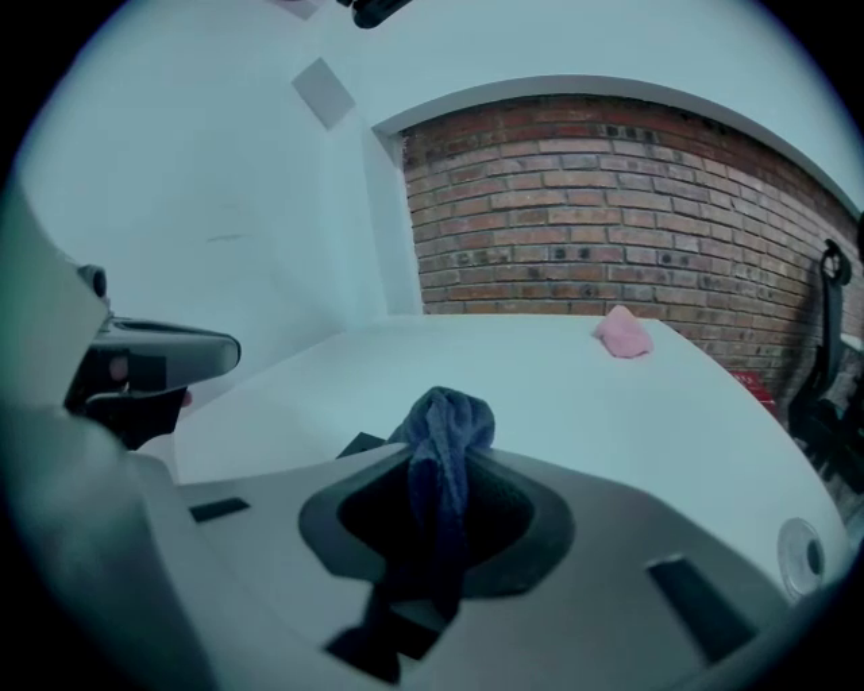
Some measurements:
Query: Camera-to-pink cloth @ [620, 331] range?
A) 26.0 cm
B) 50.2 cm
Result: A) 26.0 cm
